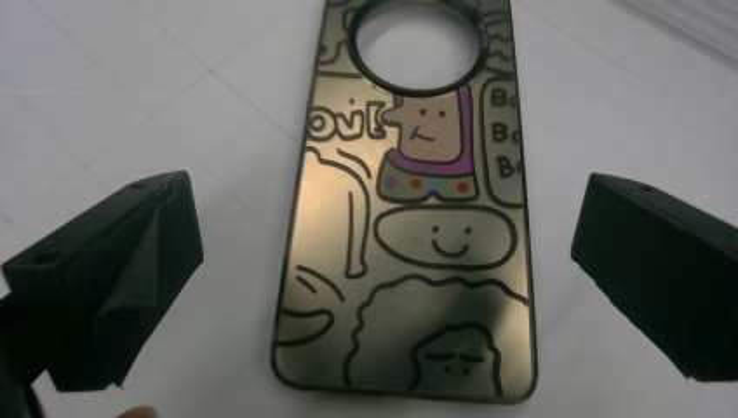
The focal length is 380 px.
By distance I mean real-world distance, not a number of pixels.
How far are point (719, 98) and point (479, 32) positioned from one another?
0.348 feet

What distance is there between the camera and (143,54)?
0.16 m

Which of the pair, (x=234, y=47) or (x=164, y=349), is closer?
(x=164, y=349)

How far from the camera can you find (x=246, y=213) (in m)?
0.14

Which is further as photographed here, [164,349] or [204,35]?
[204,35]

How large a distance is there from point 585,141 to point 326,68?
10.7cm

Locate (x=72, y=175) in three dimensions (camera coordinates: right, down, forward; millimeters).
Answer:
(-112, -13, 141)

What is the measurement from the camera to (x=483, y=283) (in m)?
0.12

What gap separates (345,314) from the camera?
115 millimetres

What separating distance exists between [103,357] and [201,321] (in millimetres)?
69

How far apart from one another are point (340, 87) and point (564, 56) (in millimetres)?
102

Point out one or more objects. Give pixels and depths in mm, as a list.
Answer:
- phone case (409, 235): 123 mm

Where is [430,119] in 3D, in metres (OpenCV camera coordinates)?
(0.022, -0.033, 0.137)

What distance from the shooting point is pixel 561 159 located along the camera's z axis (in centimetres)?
14.7

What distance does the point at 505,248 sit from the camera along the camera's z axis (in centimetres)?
12.2

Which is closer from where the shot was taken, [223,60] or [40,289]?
[40,289]

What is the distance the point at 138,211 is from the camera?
0.07 metres

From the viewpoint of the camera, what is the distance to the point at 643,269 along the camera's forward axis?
0.07 meters
